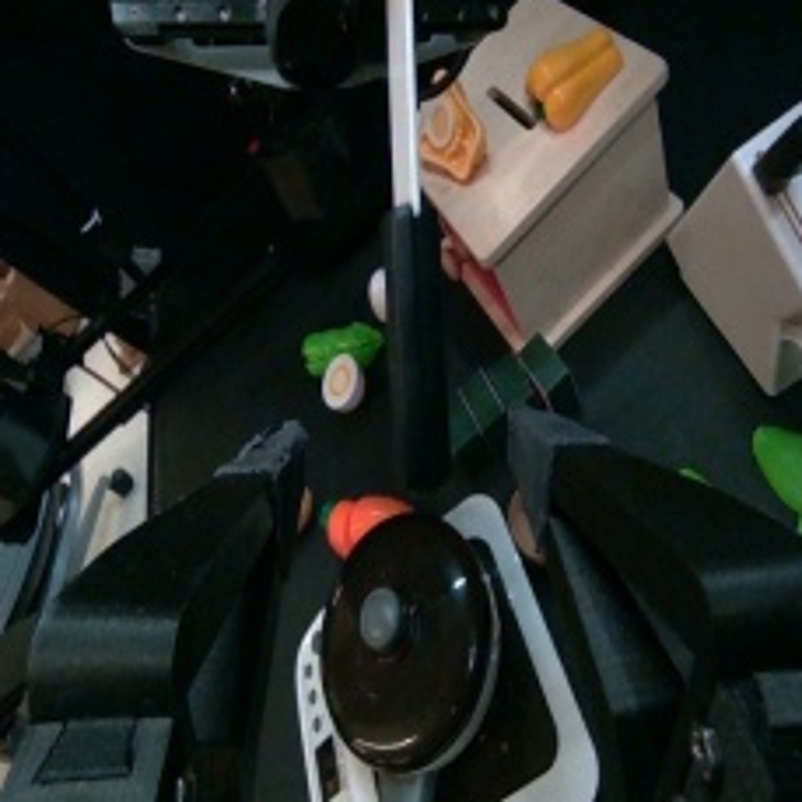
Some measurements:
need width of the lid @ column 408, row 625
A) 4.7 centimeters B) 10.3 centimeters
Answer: B
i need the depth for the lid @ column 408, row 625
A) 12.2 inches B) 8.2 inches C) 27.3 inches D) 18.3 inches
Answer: A
